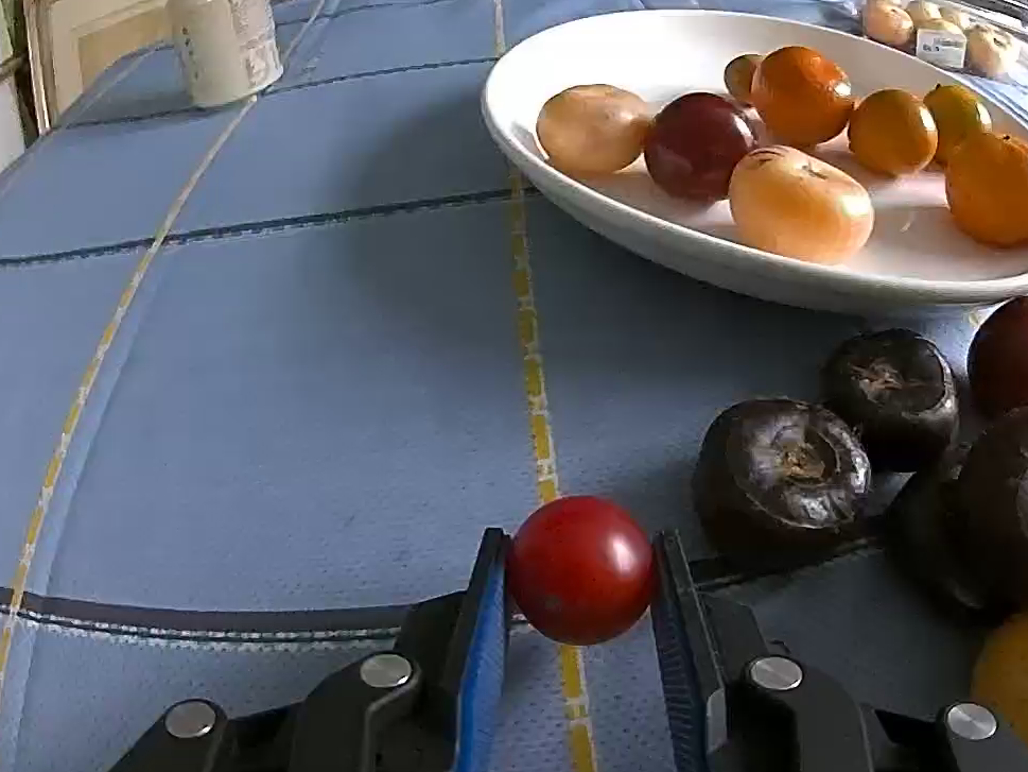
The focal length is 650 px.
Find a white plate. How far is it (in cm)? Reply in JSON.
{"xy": [664, 55], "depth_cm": 32.1}
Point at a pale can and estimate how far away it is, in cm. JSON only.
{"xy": [222, 7], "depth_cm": 29.2}
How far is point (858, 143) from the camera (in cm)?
25.1
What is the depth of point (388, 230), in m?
0.238
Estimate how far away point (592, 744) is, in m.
0.121
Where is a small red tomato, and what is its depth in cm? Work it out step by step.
Pixel: (581, 582)
Endpoints: (535, 513), (628, 629)
Size in pixels = √((628 − 535)² + (629 − 513)²) = 149 px
Actual size ≈ 2.7 cm
Distance = focal length × actual size / size in pixels = 650 × 2.7 / 149 = 11.8 cm
